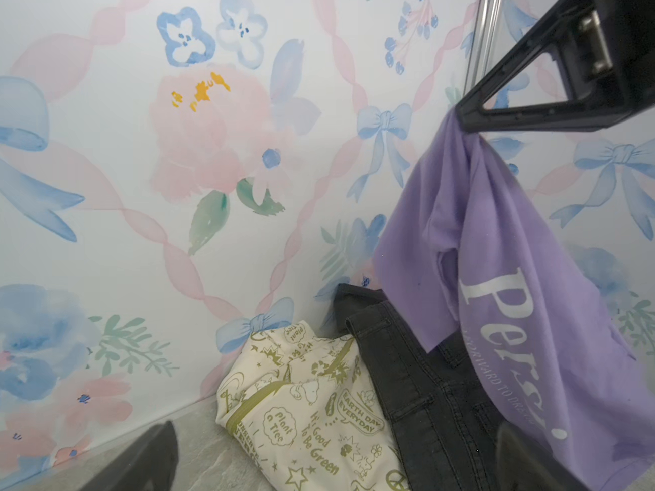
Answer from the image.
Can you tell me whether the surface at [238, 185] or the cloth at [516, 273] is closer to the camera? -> The cloth at [516, 273] is closer.
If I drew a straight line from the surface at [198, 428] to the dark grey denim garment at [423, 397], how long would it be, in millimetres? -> They're about 310 mm apart.
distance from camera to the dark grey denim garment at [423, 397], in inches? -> Somewhere near 17.8 in.
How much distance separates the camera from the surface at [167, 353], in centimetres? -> It's about 48.0 cm away.
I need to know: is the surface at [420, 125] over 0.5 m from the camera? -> Yes
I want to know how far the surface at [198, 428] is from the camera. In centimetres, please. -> Maybe 46.2 cm.
